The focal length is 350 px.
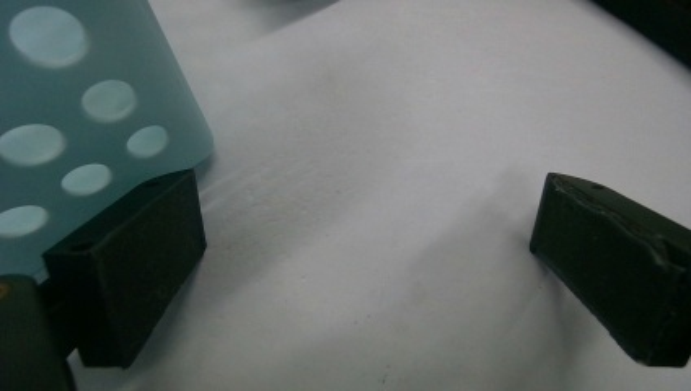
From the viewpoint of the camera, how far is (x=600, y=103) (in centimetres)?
11.7

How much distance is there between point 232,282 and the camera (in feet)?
0.29

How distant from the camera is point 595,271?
0.07 meters

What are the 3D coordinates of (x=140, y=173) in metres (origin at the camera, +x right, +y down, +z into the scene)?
(-0.047, -0.005, 0.082)

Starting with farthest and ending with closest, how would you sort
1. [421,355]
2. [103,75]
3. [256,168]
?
[256,168]
[421,355]
[103,75]

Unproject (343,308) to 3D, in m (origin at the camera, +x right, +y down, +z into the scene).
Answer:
(0.000, 0.028, 0.087)

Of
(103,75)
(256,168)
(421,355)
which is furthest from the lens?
(256,168)

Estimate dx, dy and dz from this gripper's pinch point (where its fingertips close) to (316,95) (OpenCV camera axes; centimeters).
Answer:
(-1.9, -3.9, 0.2)

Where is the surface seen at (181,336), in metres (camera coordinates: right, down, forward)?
(-0.038, 0.034, 0.083)

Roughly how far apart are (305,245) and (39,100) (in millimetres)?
61

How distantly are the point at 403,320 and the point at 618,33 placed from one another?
0.14 metres

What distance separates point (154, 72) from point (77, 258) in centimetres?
3.7

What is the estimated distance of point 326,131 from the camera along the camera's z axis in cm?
10.9

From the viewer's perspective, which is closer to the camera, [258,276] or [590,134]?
[258,276]

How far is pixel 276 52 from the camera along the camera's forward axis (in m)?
0.12

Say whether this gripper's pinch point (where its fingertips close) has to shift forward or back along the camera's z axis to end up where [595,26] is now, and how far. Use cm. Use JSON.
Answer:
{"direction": "forward", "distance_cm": 2.0}

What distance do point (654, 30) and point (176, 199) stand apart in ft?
0.58

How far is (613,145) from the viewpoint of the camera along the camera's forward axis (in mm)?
110

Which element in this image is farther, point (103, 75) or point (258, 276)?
point (258, 276)

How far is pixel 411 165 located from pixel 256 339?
0.06 metres

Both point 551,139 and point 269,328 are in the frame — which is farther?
point 551,139

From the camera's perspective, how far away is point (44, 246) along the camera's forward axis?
0.08 m

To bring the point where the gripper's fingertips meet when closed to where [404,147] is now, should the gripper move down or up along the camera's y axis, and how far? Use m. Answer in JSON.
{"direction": "up", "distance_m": 0.021}

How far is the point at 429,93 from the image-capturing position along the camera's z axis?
11.6 centimetres

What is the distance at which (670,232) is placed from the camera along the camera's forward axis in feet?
0.19

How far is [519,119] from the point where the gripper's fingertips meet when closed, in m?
0.06
